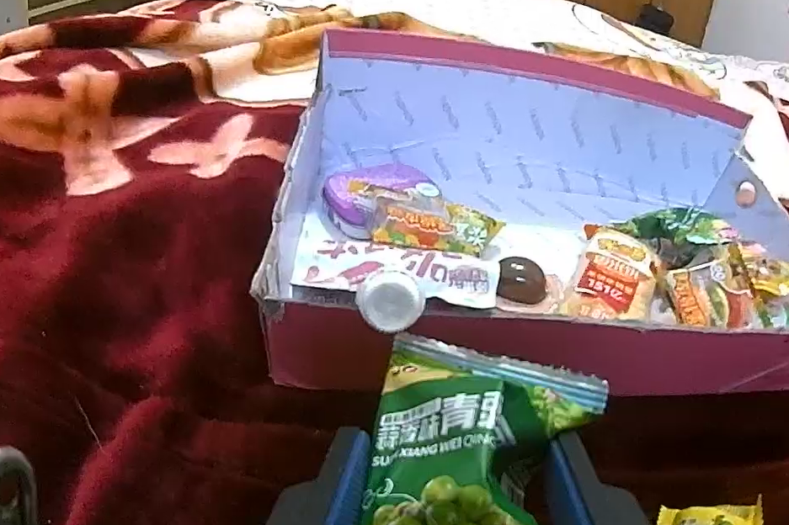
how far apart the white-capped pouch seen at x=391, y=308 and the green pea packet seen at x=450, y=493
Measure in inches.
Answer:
2 inches
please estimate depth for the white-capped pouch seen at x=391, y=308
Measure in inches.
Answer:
5 inches
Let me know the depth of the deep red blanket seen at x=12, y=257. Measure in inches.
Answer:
7 inches
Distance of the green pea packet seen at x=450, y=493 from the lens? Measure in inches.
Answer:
4 inches
